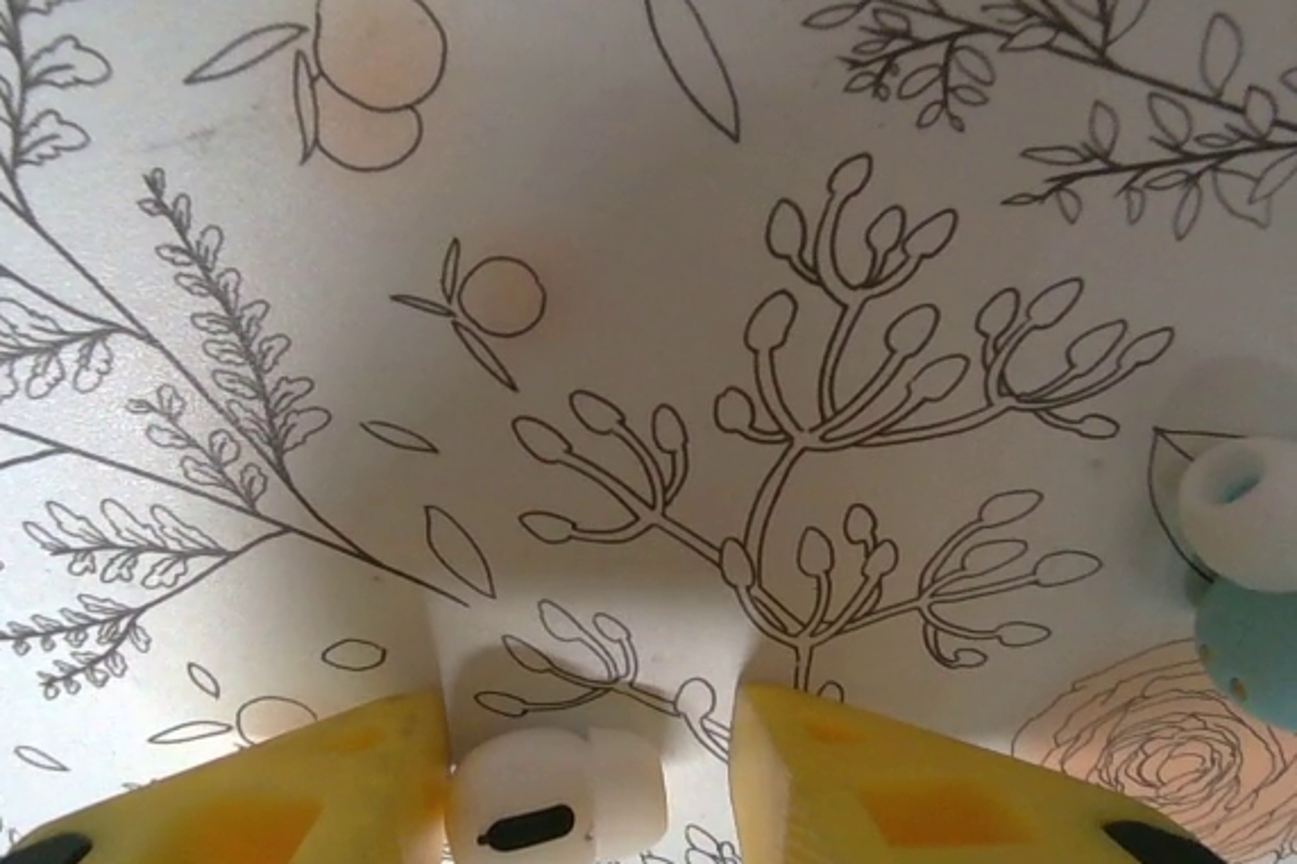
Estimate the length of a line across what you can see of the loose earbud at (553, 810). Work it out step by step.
Real span ≈ 1.7 cm
Endpoints: (480, 746), (608, 858)
Span in pixels = √((608 - 480)² + (858 - 746)²) = 170 px
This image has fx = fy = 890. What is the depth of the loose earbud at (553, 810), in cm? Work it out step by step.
Depth = focal length × real span / span in pixels = 890 × 1.7 / 170 = 8.9 cm
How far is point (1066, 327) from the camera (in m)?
0.071
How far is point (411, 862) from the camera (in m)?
0.077
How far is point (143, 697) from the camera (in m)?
0.091
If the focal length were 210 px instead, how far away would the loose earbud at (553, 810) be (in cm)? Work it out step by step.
Depth = focal length × real span / span in pixels = 210 × 1.7 / 170 = 2.1 cm
